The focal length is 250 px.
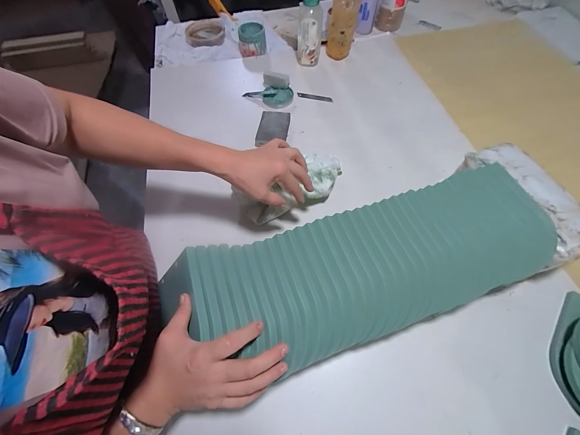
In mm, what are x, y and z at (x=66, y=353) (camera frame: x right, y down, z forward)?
(-186, 113, 208)

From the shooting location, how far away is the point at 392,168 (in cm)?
55.5

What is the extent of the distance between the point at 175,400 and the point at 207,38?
37.46 inches

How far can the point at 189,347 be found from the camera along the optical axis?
285 mm

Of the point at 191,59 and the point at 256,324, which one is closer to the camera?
the point at 256,324

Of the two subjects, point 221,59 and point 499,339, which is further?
point 221,59

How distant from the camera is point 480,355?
389 mm

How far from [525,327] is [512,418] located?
0.133 m

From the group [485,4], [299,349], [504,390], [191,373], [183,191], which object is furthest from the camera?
[485,4]

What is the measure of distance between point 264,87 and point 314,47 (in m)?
0.178

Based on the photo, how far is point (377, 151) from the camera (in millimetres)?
579

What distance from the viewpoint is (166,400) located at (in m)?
0.283

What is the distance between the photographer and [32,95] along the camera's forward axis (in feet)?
0.816

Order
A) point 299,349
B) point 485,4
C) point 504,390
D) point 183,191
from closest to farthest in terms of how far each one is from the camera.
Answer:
point 299,349, point 504,390, point 183,191, point 485,4

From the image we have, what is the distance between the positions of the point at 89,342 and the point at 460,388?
486mm

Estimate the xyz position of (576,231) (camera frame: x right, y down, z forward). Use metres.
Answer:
(0.425, 0.020, 0.370)

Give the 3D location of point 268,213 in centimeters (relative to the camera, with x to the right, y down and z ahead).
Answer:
(-4.3, -0.7, 49.3)

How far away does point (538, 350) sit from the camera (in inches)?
15.07

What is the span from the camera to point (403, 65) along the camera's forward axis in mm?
706

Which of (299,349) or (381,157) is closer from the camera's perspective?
(299,349)

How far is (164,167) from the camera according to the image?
1.204ft

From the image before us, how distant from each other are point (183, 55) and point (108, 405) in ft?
2.997

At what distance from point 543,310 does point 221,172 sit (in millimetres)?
557
